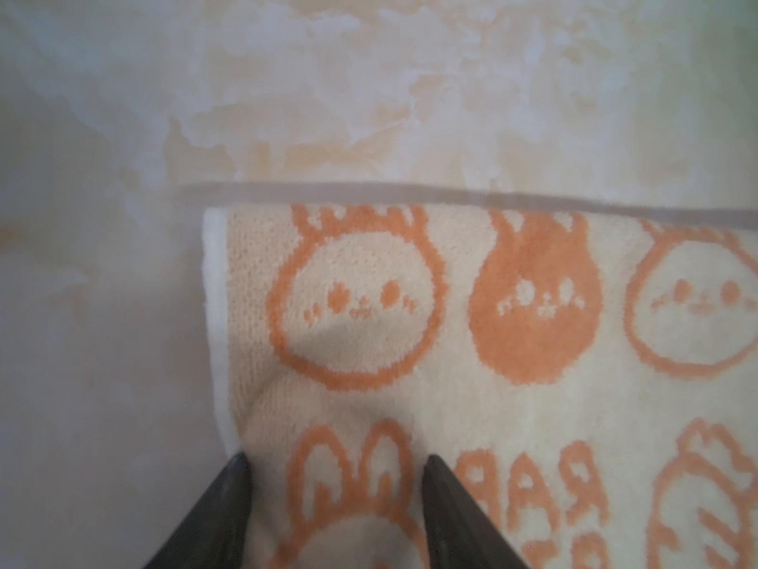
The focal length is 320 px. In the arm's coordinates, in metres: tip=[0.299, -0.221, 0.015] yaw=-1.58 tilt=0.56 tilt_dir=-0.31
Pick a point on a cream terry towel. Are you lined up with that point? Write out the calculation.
Cream terry towel: pixel (583, 353)
Going straight down, the gripper lands at: (333, 476)
Offset right in the picture: about 0.081 m
Offset up in the picture: about 0.032 m
Picture right, in the arm's axes = (cos(yaw), sin(yaw)) = (cos(-1.58), sin(-1.58)) = (-0.009, -1.000)
Picture up, in the arm's axes = (-sin(yaw), cos(yaw)) = (1.000, -0.009)
Move = offset right * picture right + offset up * picture up = 0.081 * (-0.009, -1.000) + 0.032 * (1.000, -0.009) = (0.031, -0.081) m
New position = tip + move = (0.299, -0.221) + (0.031, -0.081) = (0.330, -0.302) m
Distance to move = sqrt(0.031^2 + (-0.081)^2) = 0.087 m
Lined up (within 0.02 m)? 0.087 >= 0.02, so no
